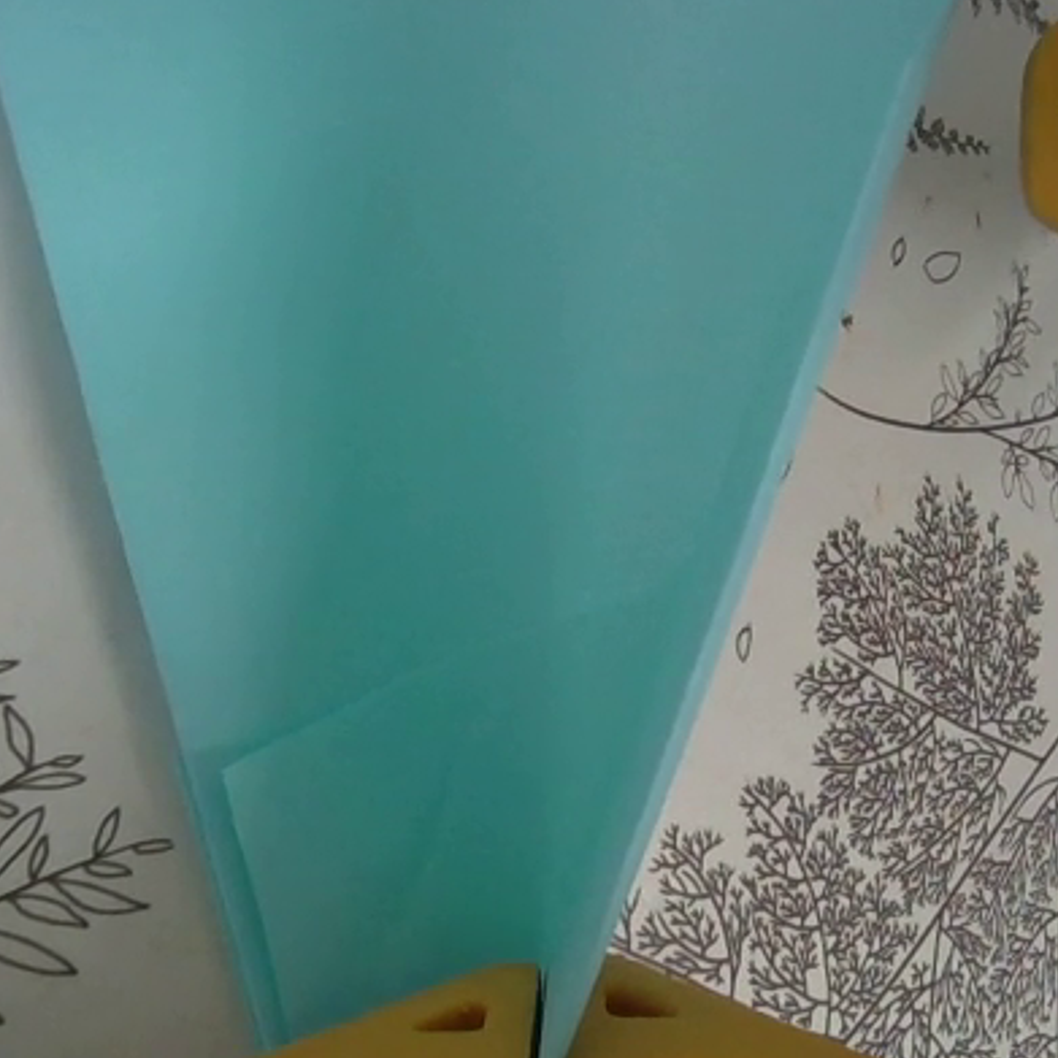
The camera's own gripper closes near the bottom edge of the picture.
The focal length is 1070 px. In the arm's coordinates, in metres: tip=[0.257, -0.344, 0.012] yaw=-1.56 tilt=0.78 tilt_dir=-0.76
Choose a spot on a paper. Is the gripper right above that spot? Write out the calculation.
Paper: pixel (458, 450)
Going straight down, the gripper lands at: (516, 996)
Gap right in the picture ~ -0.009 m
Gap up in the picture ~ 0.049 m
Picture right, in the arm's axes = (cos(yaw), sin(yaw)) = (cos(-1.56), sin(-1.56)) = (0.011, -1.000)
Picture up, in the arm's axes = (-sin(yaw), cos(yaw)) = (1.000, 0.011)
Move = gap right * picture right + gap up * picture up = -0.009 * (0.011, -1.000) + 0.049 * (1.000, 0.011) = (0.049, 0.010) m
Goal = tip + move = (0.257, -0.344) + (0.049, 0.010) = (0.306, -0.334) m
Distance to move = sqrt(0.049**2 + 0.010**2) = 0.050 m
Lined up (within 0.02 m)? 0.050 >= 0.02, so no
